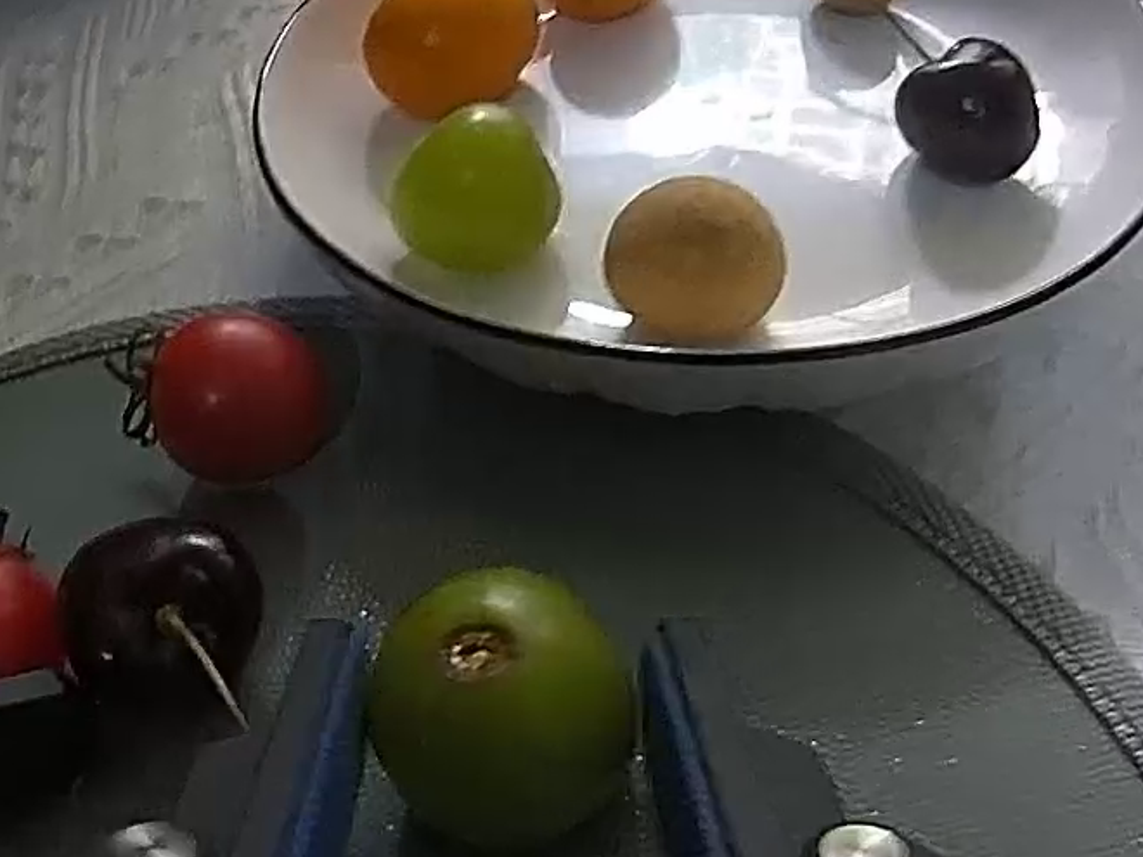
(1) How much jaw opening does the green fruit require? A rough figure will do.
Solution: 3 cm
